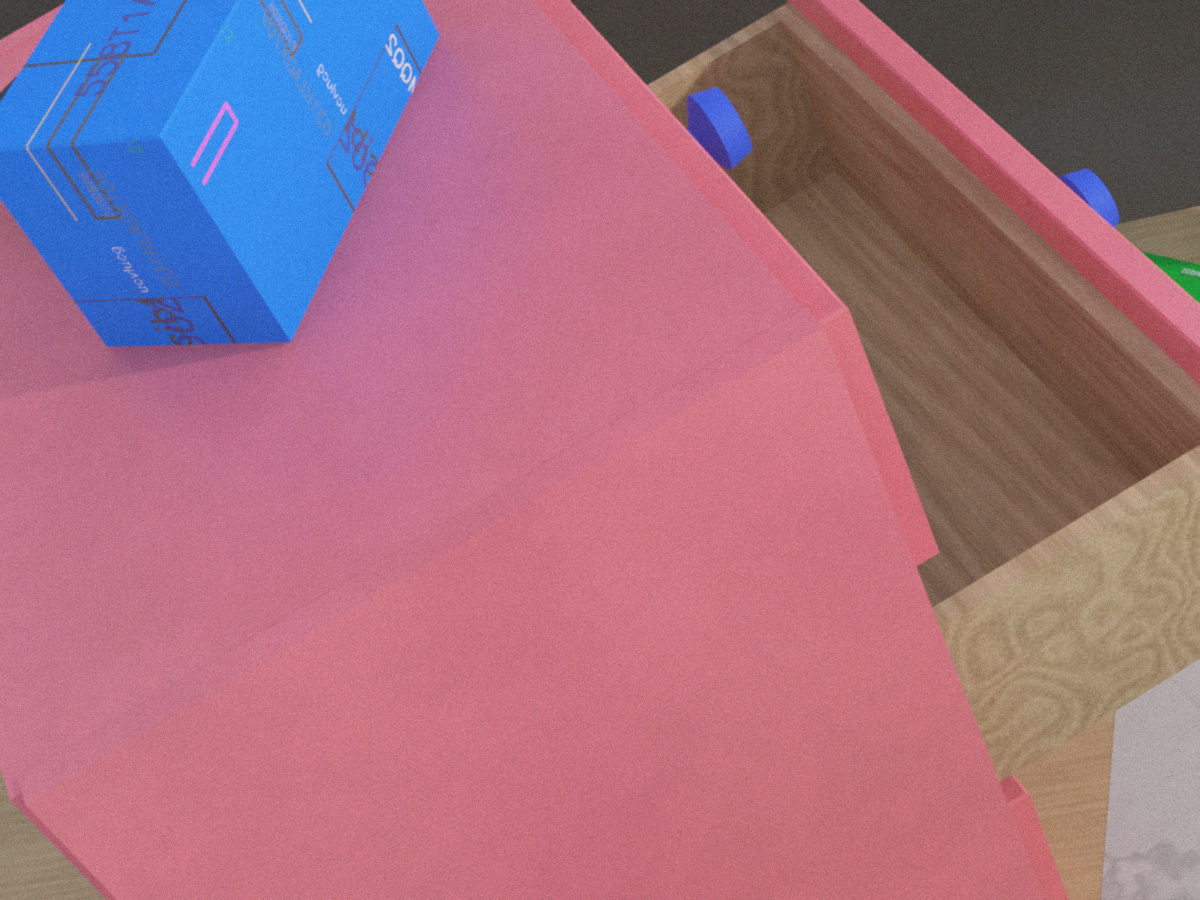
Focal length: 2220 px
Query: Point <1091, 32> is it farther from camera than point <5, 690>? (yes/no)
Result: Yes
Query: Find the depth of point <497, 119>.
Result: 25.9 inches
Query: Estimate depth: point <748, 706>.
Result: 24.7 inches
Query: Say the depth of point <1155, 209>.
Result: 52.6 inches
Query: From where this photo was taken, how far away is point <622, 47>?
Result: 49.7 inches
